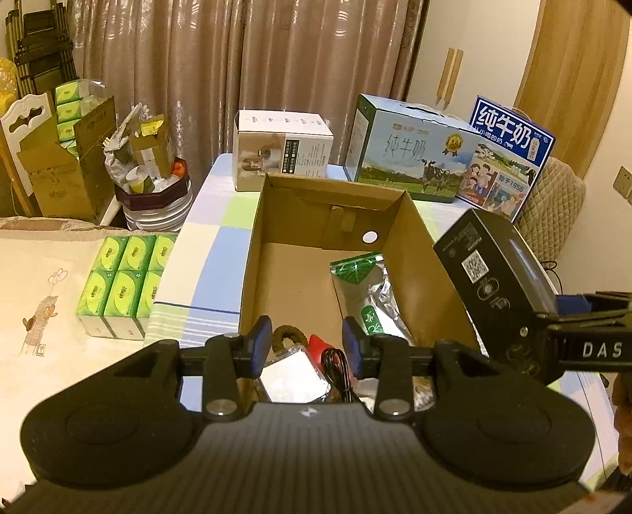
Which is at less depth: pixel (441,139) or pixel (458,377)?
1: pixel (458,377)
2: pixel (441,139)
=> 1
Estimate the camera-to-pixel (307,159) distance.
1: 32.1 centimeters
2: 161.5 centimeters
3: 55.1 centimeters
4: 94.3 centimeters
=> 3
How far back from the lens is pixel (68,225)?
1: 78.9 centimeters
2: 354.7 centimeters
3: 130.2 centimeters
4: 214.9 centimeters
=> 1
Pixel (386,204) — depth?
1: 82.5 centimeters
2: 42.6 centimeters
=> 2
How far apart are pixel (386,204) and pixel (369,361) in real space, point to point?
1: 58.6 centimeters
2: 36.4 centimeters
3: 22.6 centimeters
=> 2
